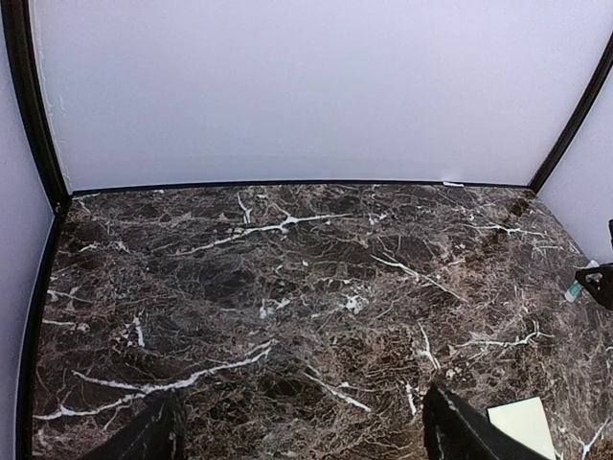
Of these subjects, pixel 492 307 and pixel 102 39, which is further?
pixel 492 307

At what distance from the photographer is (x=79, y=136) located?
41.9 centimetres

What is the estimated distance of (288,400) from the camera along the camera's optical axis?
31.4 centimetres

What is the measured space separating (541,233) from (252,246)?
669 millimetres

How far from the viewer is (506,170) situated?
0.748 metres

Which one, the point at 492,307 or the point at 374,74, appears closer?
the point at 492,307

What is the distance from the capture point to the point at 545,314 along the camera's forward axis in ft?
1.507

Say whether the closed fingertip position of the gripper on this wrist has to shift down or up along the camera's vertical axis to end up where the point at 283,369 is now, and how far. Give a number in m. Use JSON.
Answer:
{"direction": "down", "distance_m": 0.096}

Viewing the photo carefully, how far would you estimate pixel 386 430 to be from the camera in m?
0.303

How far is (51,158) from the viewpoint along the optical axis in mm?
405

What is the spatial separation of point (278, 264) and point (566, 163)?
890 millimetres

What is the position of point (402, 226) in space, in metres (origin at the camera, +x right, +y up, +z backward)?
(0.178, 0.009, -0.543)

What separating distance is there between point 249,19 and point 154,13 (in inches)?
5.05

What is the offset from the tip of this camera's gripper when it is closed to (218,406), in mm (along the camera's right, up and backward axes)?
(-83, -123, -202)

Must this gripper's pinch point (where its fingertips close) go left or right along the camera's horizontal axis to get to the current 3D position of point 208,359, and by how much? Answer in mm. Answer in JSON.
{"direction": "left", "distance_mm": 100}

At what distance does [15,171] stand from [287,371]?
1.461 feet

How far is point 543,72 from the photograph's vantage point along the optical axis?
1.779 ft

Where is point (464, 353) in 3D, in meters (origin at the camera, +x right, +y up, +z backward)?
(0.225, -0.164, -0.387)

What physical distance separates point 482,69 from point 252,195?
0.500 metres

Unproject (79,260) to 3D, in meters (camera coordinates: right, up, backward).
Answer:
(-0.295, -0.038, -0.375)

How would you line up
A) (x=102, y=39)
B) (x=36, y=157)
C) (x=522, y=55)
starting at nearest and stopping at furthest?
(x=102, y=39) → (x=36, y=157) → (x=522, y=55)

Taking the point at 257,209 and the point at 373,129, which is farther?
the point at 373,129

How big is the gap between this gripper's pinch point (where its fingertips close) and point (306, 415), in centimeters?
25.3

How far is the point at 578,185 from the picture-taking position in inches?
27.12

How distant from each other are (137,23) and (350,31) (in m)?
0.301

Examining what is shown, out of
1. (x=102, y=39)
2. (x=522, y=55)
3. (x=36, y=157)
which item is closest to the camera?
(x=102, y=39)

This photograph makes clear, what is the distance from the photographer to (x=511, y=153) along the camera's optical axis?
70.8 cm
